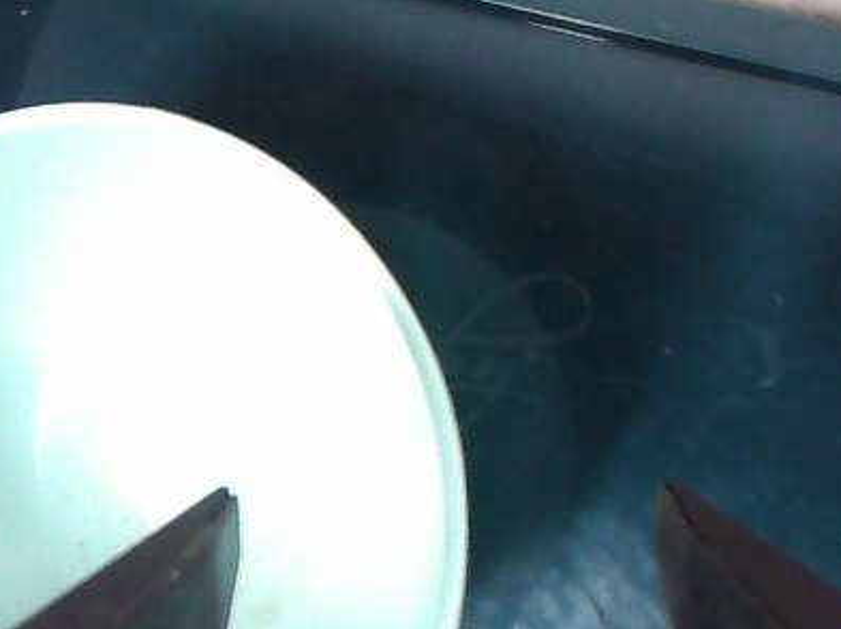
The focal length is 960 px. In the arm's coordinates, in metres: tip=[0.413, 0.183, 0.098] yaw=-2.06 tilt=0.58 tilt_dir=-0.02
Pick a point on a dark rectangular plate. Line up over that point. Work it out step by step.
Dark rectangular plate: at (775, 262)
Where the gripper would land: (457, 515)
Gap right in the image ≈ 0.044 m
Gap up in the image ≈ 0.041 m
Image right, in the arm's axes = (cos(yaw), sin(yaw)) = (cos(-2.06), sin(-2.06)) = (-0.470, -0.883)
Image up, in the arm's axes = (-sin(yaw), cos(yaw)) = (0.883, -0.470)
Move = gap right · image right + gap up · image up = 0.044 · (-0.470, -0.883) + 0.041 · (0.883, -0.470) = (0.016, -0.058) m
Goal = tip + move = (0.413, 0.183) + (0.016, -0.058) = (0.429, 0.125) m
Distance to move = √(0.016² + (-0.058)²) = 0.060 m
Already lined up (within 0.02 m)? 0.060 ≥ 0.02, so no
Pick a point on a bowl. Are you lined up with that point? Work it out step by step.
Bowl: at (86, 315)
Where the gripper would land: (457, 515)
Gap right in the image ≈ -0.083 m
Gap up in the image ≈ 0.031 m
Image right, in the arm's axes = (cos(yaw), sin(yaw)) = (cos(-2.06), sin(-2.06)) = (-0.470, -0.883)
Image up, in the arm's axes = (-sin(yaw), cos(yaw)) = (0.883, -0.470)
Move = gap right · image right + gap up · image up = -0.083 · (-0.470, -0.883) + 0.031 · (0.883, -0.470) = (0.066, 0.059) m
Goal = tip + move = (0.413, 0.183) + (0.066, 0.059) = (0.479, 0.242) m
Distance to move = √(0.066² + 0.059²) = 0.089 m
Lined up (within 0.02 m)? 0.089 ≥ 0.02, so no
